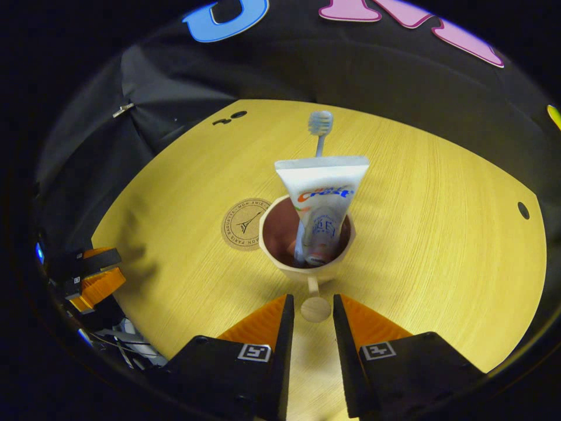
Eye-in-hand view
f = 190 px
Q1. Camera-to-cup range?
A1. about 4.8 inches

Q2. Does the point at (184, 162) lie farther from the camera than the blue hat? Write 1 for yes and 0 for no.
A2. no blue hat visible

Q3. What's the z-distance of the coaster from the camera?
A3. about 10.7 inches

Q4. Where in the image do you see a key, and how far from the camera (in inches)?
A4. can't see any key

